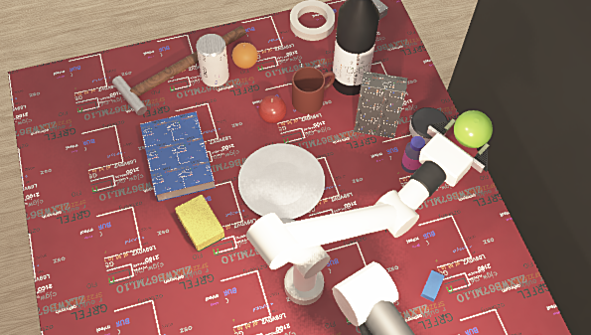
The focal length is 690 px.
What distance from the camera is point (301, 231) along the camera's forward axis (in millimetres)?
1117

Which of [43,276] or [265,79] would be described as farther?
[265,79]

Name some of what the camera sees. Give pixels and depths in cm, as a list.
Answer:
- mug (309, 83): 163.3 cm
- hammer (164, 76): 164.1 cm
- bottle (412, 154): 148.6 cm

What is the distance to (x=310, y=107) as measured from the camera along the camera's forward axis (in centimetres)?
159.9

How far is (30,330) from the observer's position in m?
2.000

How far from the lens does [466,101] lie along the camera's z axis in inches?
88.89

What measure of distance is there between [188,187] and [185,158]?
0.229 ft

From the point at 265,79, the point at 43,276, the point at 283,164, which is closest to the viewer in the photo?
the point at 43,276

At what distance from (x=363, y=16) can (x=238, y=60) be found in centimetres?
35.1

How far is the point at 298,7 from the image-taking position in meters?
1.753

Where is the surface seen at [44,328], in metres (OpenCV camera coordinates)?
(-0.490, 0.314, 1.362)

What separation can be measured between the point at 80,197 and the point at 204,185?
267 mm

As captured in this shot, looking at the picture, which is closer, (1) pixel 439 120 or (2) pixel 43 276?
(2) pixel 43 276

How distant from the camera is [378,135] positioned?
159.1 cm

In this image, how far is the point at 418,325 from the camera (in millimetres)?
1375

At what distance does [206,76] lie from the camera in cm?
162.1

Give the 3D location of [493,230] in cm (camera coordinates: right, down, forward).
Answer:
(42.2, 13.3, 148.1)

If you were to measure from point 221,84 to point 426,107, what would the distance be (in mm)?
485
